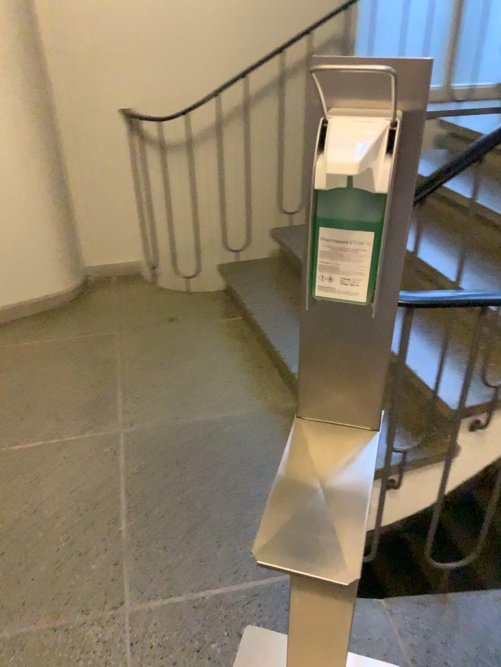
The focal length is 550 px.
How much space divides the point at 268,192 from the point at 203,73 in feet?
2.37

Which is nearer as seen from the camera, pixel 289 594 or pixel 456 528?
pixel 289 594

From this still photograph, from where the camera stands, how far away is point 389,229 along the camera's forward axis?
68 centimetres

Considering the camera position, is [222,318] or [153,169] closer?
[222,318]

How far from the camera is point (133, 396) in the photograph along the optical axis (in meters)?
2.28

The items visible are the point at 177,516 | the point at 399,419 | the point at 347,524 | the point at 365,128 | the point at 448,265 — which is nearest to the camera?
the point at 365,128

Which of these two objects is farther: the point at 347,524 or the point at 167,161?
the point at 167,161

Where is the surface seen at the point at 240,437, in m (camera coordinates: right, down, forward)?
(-0.03, 0.42, 2.06)

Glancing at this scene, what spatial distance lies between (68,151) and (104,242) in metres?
0.52

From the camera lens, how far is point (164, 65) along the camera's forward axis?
277 centimetres

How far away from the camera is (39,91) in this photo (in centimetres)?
260

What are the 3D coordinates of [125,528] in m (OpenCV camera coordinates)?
(-0.38, 0.62, 1.70)

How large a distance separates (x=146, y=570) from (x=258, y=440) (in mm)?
640

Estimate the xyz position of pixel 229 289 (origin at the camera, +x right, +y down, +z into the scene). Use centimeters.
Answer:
(-10, -19, 285)

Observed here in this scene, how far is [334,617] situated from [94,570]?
2.58 feet

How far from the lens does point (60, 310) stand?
292cm

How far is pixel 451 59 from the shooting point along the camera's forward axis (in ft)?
9.86

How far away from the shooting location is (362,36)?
3148mm

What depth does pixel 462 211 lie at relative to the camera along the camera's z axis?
251 cm

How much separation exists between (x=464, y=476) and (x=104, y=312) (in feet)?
6.26

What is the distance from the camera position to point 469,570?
4.93ft

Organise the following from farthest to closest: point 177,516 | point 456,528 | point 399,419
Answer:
1. point 399,419
2. point 177,516
3. point 456,528

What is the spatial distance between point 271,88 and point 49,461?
7.10 ft
